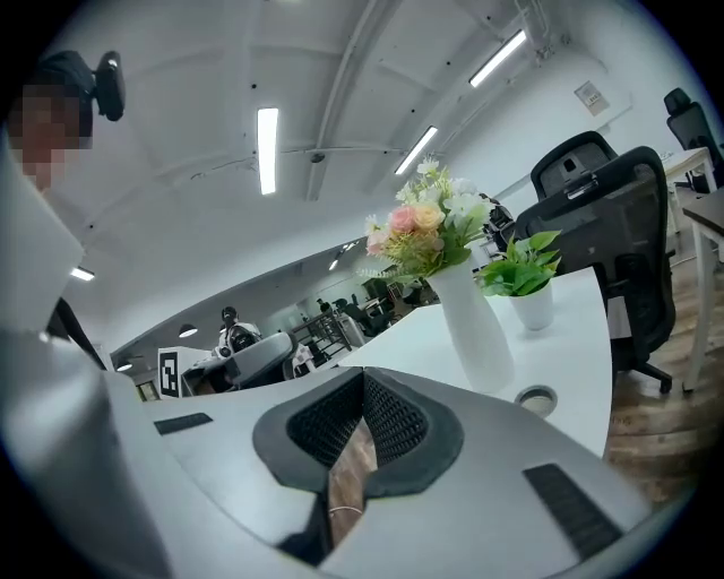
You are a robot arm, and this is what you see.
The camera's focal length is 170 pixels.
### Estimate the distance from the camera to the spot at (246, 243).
The depth is 9.7 ft.

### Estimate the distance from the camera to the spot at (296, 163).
The depth is 8.1 ft.

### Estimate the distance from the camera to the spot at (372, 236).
The depth is 0.8 ft.

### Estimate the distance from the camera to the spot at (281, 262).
The depth is 10.7 ft.

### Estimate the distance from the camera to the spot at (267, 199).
The depth is 9.5 ft.

